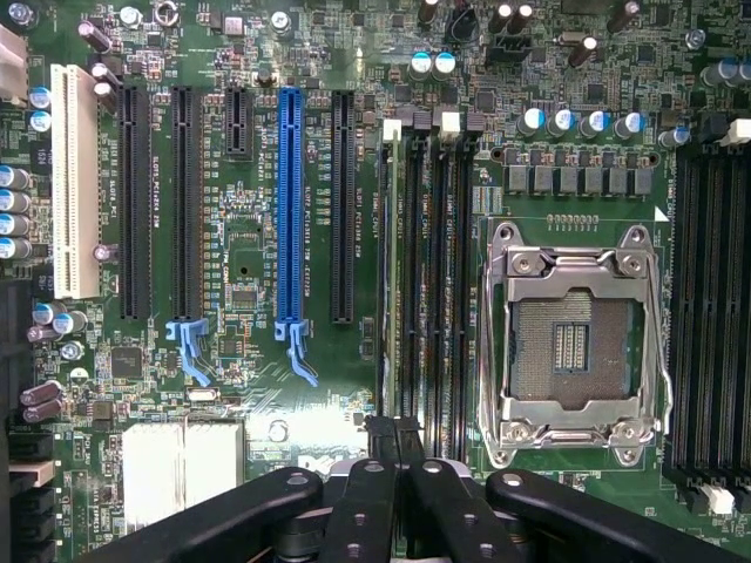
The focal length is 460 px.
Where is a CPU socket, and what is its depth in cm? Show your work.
Pixel: (572, 357)
Edge pixels: (575, 248), (575, 447)
Size in pixels = 447 - 248 = 199 px
Actual size ≈ 8.3 cm
Depth = focal length × actual size / size in pixels = 460 × 8.3 / 199 = 19.2 cm
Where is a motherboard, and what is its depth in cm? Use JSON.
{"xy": [296, 219], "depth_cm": 18.3}
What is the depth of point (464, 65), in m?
0.188
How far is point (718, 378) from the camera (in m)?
0.196
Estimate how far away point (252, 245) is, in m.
0.188
